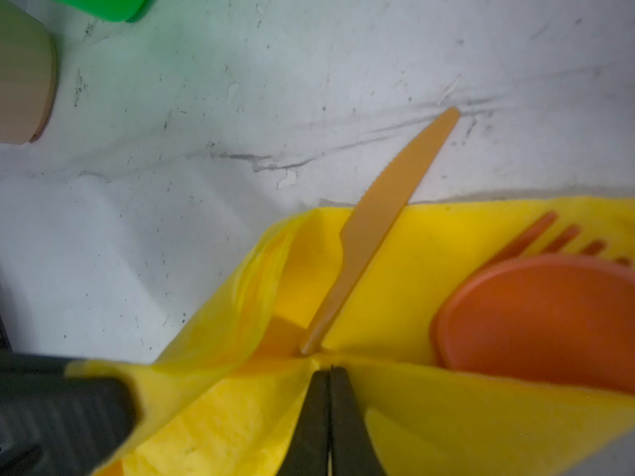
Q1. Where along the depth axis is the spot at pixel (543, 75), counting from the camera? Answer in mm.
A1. around 71 mm

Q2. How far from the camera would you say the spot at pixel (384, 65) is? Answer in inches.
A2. around 3.7 in

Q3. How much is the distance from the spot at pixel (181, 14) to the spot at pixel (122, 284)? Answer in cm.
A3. around 15.6 cm

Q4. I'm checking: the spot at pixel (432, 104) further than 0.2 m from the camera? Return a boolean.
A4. false

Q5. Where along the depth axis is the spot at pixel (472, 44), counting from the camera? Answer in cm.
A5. around 8.0 cm

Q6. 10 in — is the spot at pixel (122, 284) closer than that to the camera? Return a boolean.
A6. true

